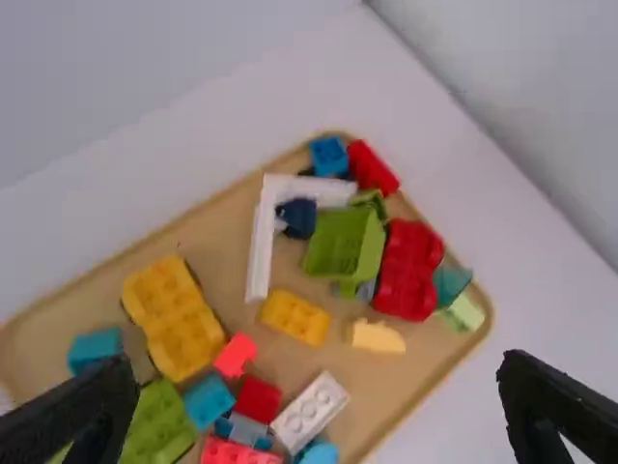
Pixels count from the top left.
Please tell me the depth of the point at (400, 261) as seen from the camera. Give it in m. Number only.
0.354
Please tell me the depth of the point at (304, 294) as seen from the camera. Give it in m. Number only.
0.357
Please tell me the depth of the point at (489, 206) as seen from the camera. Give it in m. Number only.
0.429
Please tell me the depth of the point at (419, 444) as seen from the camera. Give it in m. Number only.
0.338
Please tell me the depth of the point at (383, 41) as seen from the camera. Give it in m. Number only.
0.477
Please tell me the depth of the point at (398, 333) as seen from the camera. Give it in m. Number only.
0.361
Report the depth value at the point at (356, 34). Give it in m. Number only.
0.472
